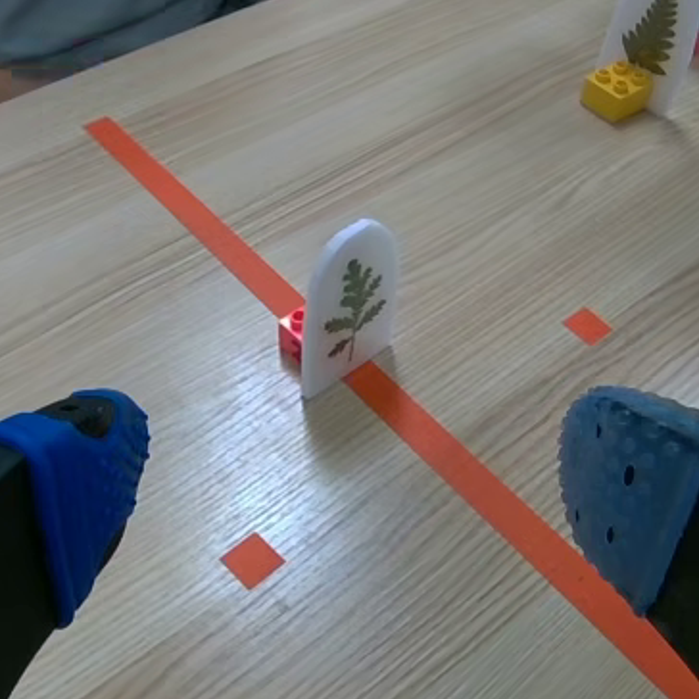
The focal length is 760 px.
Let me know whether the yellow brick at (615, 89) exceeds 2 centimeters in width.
yes
